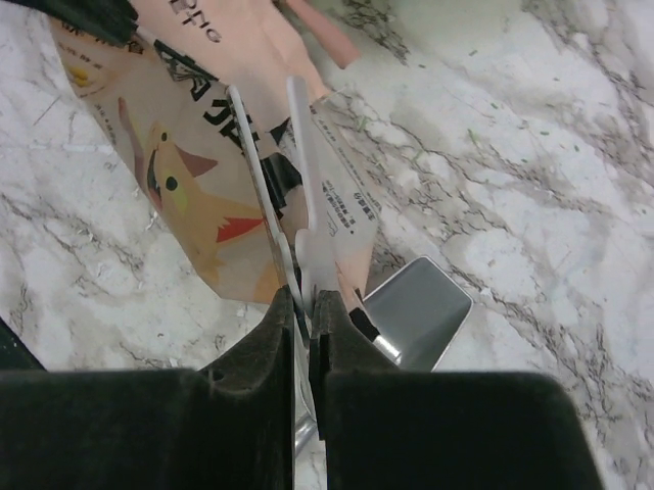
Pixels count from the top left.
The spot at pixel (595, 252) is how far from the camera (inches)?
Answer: 12.3 inches or so.
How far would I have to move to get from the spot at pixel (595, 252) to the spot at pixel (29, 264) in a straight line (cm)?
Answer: My estimate is 45.0 centimetres.
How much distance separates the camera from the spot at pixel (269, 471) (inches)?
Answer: It's about 2.5 inches away.
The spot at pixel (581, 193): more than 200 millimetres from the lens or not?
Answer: yes
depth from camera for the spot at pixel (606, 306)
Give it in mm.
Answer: Approximately 315 millimetres.
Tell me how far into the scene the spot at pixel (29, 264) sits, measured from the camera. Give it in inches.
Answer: Roughly 12.5 inches from the viewpoint.
